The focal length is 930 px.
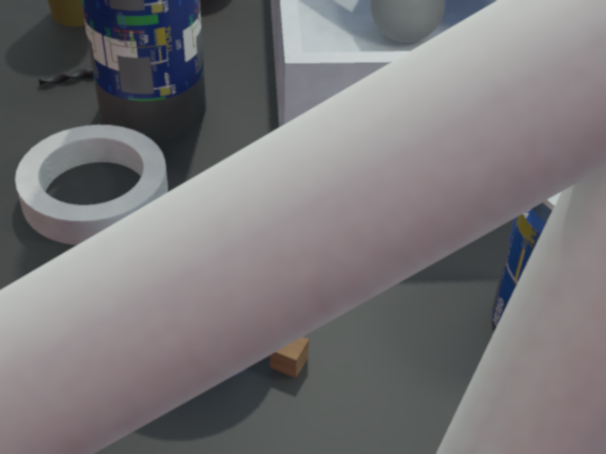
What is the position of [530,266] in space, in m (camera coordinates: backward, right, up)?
(-0.265, 0.065, -0.011)

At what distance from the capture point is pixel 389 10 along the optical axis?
810mm

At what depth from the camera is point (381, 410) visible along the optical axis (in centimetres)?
56.4

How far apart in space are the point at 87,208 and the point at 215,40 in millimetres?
266

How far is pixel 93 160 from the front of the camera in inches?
28.45

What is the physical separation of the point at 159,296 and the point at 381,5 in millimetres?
644

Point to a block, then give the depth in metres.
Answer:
(290, 358), 0.568 metres

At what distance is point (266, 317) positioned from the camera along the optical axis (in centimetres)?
21.8

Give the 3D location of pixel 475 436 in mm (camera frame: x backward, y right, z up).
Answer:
(-277, 52, -63)

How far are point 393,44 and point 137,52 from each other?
264 millimetres

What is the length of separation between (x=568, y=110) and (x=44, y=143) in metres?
0.557

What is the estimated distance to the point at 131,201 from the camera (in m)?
0.657

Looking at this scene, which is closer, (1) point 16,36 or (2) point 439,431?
(2) point 439,431

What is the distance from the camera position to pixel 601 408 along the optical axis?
25.5 centimetres

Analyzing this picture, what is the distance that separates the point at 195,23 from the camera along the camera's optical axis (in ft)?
2.303

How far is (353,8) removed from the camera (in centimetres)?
89.2

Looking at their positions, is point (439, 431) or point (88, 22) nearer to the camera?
point (439, 431)

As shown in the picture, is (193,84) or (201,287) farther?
(193,84)
